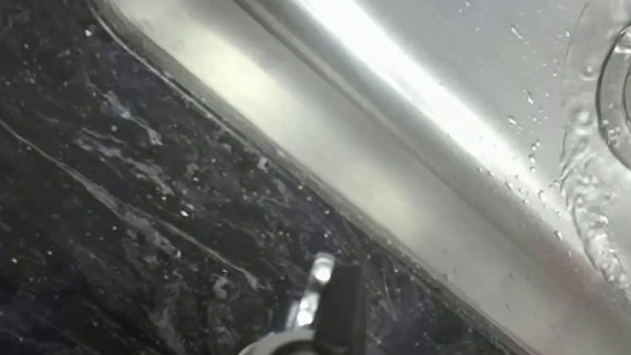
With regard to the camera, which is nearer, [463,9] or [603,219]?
[463,9]

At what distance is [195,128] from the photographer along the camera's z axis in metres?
0.247

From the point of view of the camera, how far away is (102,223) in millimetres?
270

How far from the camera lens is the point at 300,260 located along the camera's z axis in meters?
0.262

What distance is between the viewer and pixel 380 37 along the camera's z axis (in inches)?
13.62

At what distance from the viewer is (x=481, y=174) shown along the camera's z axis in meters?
0.366

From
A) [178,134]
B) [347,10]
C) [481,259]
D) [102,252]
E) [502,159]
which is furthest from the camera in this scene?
[502,159]

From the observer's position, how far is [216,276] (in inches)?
10.67

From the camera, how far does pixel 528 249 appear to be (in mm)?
369

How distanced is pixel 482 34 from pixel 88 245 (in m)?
0.209

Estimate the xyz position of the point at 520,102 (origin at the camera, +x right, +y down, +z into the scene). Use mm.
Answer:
(109, -41, 359)

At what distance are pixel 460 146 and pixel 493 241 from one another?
2.14 inches

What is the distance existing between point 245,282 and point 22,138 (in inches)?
3.61

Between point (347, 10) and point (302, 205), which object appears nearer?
point (302, 205)

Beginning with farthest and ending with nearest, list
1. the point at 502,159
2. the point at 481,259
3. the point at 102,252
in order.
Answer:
the point at 502,159 → the point at 481,259 → the point at 102,252

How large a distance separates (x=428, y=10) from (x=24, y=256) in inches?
8.31

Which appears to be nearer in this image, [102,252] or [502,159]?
[102,252]

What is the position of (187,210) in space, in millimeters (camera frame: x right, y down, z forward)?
(-46, 12, 262)

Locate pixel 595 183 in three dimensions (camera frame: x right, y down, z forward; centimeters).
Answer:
(15.8, 0.3, 37.1)

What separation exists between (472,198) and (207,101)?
172mm

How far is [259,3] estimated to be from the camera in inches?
12.98

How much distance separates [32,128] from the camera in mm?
258

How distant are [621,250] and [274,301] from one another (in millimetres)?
223
